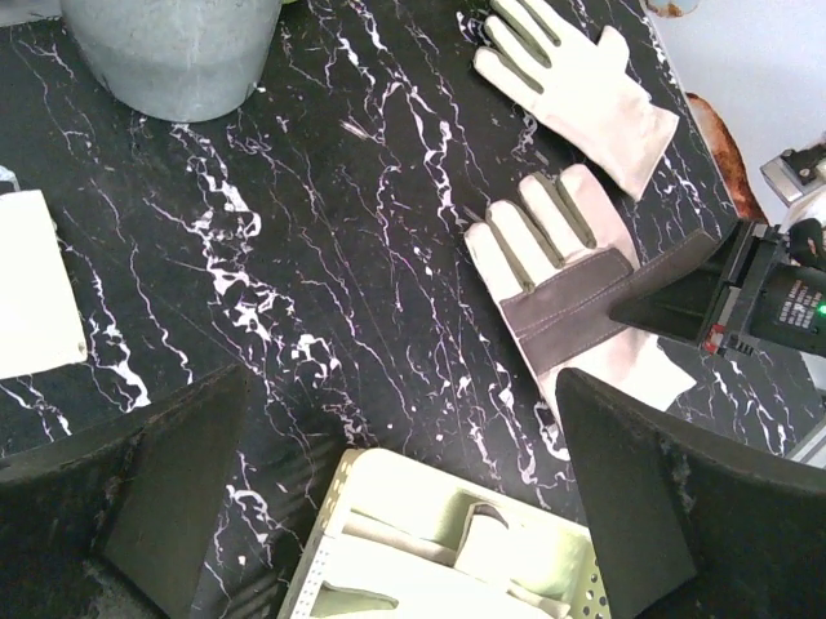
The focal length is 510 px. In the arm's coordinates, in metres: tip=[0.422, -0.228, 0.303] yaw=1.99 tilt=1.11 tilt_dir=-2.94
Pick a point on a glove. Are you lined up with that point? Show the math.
Glove: pixel (555, 267)
Spot straight below the gripper: (266, 398)
Gap right in the picture ≈ 0.245 m
Gap up in the picture ≈ 0.123 m
Picture right, in the arm's axes = (cos(yaw), sin(yaw)) = (cos(1.99), sin(1.99)) = (-0.407, 0.913)
Picture up, in the arm's axes = (-sin(yaw), cos(yaw)) = (-0.913, -0.407)
Move = gap right × picture right + gap up × picture up = 0.245 × (-0.407, 0.913) + 0.123 × (-0.913, -0.407) = (-0.212, 0.174) m
Goal = tip + move = (0.422, -0.228) + (-0.212, 0.174) = (0.210, -0.054) m
Distance to move = √((-0.212)² + 0.174²) = 0.274 m
Lined up (within 0.02 m)? 0.274 ≥ 0.02, so no
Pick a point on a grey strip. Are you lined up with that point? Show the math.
Grey strip: pixel (558, 321)
Spot straight below the gripper: (266, 398)
Gap right in the picture ≈ 0.247 m
Gap up in the picture ≈ 0.073 m
Picture right, in the arm's axes = (cos(yaw), sin(yaw)) = (cos(1.99), sin(1.99)) = (-0.407, 0.913)
Picture up, in the arm's axes = (-sin(yaw), cos(yaw)) = (-0.913, -0.407)
Move = gap right × picture right + gap up × picture up = 0.247 × (-0.407, 0.913) + 0.073 × (-0.913, -0.407) = (-0.167, 0.196) m
Goal = tip + move = (0.422, -0.228) + (-0.167, 0.196) = (0.255, -0.032) m
Distance to move = √((-0.167)² + 0.196²) = 0.257 m
Lined up (within 0.02 m)? 0.257 ≥ 0.02, so no
